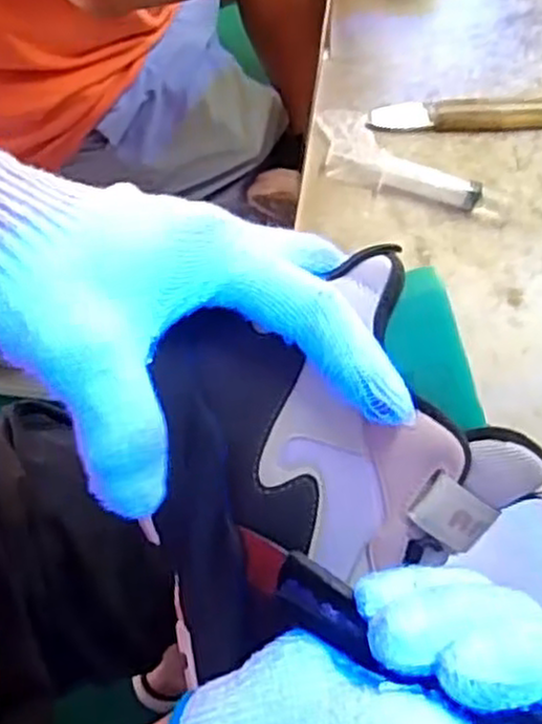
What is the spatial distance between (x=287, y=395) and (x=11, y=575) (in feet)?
1.070

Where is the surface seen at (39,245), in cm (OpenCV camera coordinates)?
(-7.8, -4.0, 26.0)

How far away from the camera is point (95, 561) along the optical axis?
547mm

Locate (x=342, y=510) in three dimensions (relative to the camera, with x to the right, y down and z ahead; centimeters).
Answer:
(2.7, 5.6, 30.1)

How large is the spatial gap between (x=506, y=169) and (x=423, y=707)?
46.0 cm

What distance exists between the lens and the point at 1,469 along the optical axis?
54.1 cm

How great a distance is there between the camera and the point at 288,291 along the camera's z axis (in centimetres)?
27.7

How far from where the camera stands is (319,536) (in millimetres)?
299

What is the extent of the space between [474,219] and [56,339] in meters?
0.401

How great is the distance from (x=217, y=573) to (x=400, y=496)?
7.6 cm

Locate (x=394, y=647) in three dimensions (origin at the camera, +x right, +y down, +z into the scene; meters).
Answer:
(0.037, 0.086, 0.243)

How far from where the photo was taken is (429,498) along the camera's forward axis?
306mm

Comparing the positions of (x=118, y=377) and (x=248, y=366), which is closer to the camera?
(x=118, y=377)

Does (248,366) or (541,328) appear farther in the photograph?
(541,328)

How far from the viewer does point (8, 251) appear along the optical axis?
0.850 feet

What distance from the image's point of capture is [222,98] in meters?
0.777

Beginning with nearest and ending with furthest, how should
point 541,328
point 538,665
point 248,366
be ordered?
point 538,665 < point 248,366 < point 541,328

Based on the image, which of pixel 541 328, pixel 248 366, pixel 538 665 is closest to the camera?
pixel 538 665

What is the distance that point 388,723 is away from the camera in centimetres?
23.0

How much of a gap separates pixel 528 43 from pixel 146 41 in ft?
1.138

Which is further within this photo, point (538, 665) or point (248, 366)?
point (248, 366)

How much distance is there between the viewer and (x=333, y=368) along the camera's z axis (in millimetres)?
284

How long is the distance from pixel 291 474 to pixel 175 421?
4.8cm
